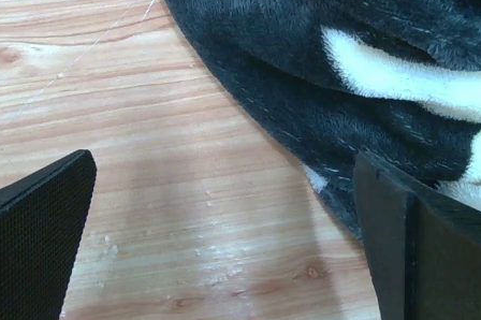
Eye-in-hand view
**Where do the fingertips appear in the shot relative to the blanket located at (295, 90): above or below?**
below

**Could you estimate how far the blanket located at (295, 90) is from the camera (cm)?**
18.8

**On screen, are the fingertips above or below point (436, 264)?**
above

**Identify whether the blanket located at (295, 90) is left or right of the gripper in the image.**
right

